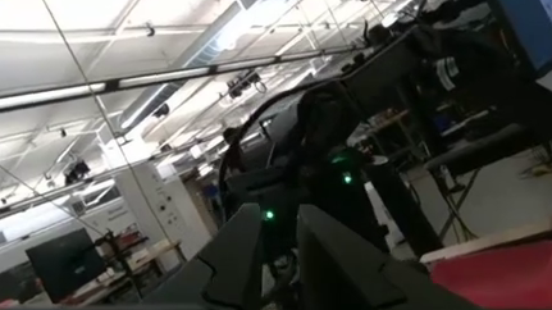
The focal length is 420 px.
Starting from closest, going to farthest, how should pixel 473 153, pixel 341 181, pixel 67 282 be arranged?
pixel 341 181, pixel 473 153, pixel 67 282

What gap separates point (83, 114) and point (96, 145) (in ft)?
1.41

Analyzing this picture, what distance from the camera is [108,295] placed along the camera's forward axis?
3177 mm

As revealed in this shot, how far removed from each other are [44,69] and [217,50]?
1.77m

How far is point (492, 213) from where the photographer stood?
347.9 cm

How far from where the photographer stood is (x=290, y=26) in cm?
546.3

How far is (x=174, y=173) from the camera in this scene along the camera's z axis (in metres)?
5.35

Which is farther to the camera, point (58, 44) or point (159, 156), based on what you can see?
point (159, 156)

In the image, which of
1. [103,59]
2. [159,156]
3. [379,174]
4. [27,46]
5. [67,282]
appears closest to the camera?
[379,174]

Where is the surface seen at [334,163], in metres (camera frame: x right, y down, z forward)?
(0.050, 0.007, 0.366)

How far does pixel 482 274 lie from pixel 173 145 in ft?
16.47

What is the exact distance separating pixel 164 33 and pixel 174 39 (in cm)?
20.4

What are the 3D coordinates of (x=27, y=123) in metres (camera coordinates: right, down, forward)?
(-2.773, -0.350, 4.391)

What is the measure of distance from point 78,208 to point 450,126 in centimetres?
470.7

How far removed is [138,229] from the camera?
5.09 meters

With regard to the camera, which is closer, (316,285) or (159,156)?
(316,285)

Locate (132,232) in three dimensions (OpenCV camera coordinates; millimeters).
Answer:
(-1787, 962, 5038)

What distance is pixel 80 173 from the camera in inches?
197.18

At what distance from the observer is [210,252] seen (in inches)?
2.92

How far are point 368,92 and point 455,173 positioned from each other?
0.83 m

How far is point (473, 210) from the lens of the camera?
3.72 m

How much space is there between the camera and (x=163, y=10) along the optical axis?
153.14 inches

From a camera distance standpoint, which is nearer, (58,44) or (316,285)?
(316,285)
